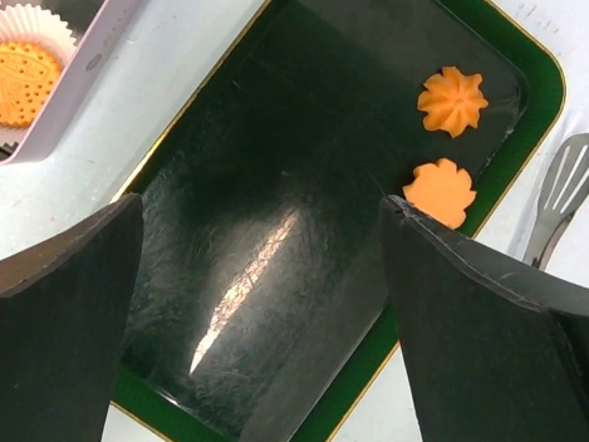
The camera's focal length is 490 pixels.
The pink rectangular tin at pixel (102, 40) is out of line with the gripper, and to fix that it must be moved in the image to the right.
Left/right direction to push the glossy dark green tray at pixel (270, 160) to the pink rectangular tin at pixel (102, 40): left.
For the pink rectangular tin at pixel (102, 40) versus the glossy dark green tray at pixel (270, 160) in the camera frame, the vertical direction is up.
